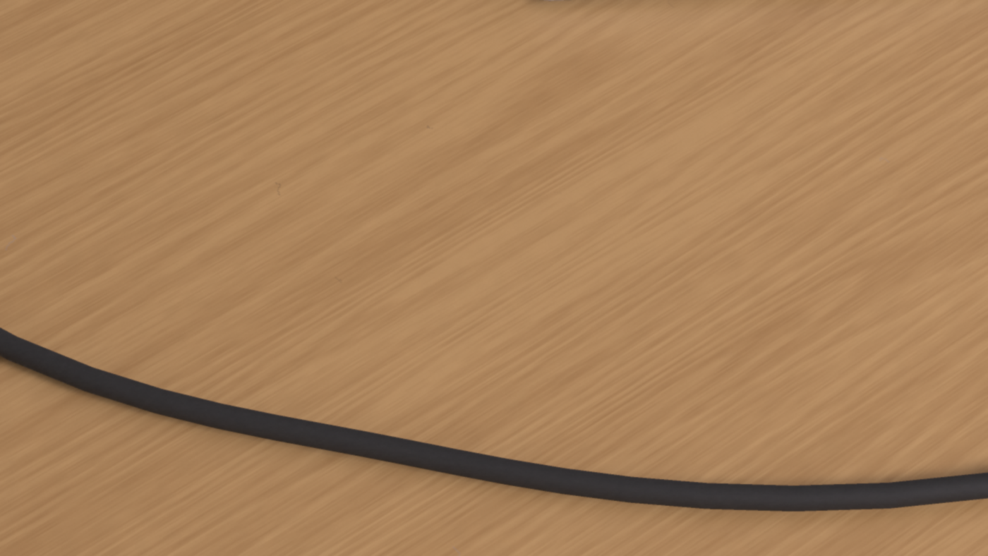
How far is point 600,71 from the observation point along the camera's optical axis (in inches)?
24.08

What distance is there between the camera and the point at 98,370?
21.60 inches

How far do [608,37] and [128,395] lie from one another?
13.8 centimetres

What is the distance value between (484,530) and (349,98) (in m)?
0.113

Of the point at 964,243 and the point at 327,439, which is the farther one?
the point at 964,243

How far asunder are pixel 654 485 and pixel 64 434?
0.110 meters

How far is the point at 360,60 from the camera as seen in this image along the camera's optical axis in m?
0.611

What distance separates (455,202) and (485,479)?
71 millimetres

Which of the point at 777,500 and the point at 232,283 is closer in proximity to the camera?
the point at 777,500

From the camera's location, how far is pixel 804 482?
54.3cm

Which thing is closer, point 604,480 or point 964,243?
point 604,480

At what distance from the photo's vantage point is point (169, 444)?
0.543 meters

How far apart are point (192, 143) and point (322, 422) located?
7.7cm

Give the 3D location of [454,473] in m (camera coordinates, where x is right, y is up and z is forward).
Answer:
(-0.007, -0.036, 0.539)

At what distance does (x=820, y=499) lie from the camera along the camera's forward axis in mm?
535

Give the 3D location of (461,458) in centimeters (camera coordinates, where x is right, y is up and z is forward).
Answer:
(-0.6, -3.3, 53.8)

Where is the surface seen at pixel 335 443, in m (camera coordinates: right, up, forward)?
(-0.029, -0.031, 0.540)

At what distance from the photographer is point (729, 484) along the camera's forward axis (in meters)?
0.537

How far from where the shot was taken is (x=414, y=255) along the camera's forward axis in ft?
1.890

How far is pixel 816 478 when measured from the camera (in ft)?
1.784

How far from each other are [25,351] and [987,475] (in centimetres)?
18.1
